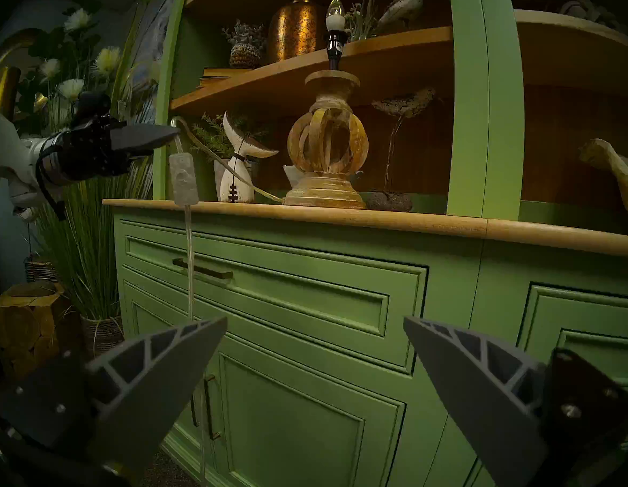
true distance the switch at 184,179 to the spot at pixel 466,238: 32.1 cm
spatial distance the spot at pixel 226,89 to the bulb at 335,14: 35.7 cm
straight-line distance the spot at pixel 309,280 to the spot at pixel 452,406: 29.8 cm
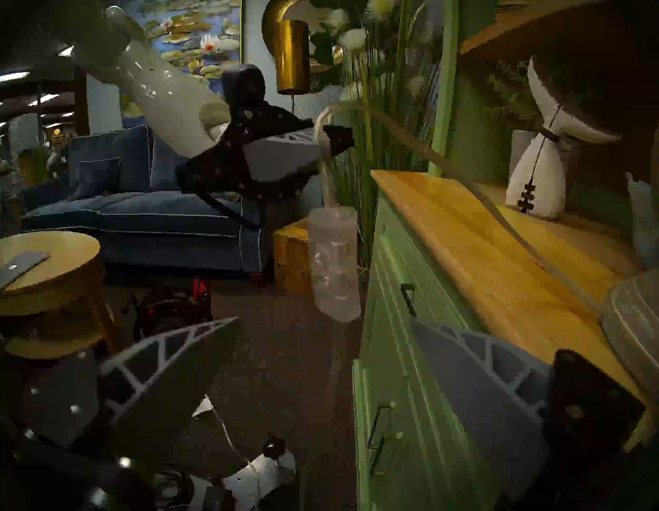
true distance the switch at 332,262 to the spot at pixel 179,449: 95.0 cm
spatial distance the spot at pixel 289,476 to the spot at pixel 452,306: 68.4 cm
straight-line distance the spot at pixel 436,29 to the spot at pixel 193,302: 181.9 cm
